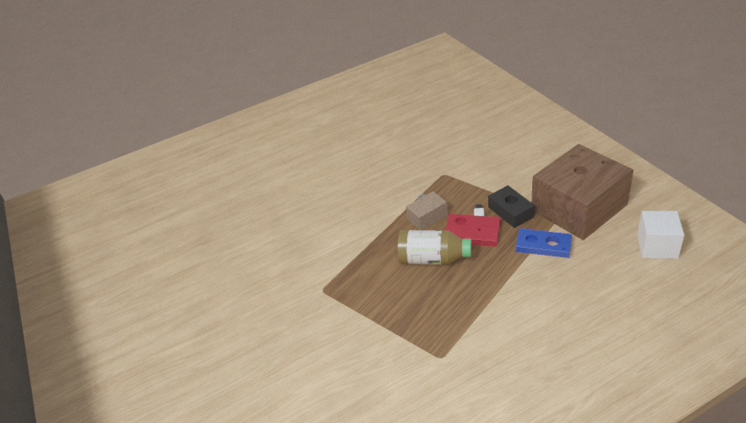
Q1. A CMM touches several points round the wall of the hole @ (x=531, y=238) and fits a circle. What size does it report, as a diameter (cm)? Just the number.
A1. 1.9

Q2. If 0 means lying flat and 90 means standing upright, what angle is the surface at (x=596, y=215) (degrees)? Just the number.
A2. 90

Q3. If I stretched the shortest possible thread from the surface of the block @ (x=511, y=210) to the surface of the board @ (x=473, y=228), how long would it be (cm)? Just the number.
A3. 0.9

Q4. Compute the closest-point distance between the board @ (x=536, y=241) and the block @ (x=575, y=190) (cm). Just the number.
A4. 1.1

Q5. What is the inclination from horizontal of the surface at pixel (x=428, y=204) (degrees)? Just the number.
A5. 1

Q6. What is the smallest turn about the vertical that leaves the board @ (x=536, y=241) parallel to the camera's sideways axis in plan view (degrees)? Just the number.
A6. 17

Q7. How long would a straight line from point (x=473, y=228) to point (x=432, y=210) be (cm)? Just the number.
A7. 7.9

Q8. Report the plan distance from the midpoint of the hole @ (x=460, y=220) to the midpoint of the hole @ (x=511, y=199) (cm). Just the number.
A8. 9.5

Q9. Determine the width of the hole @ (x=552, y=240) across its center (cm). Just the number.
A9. 2.2

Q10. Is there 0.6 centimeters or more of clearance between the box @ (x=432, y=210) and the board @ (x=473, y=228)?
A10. Yep.

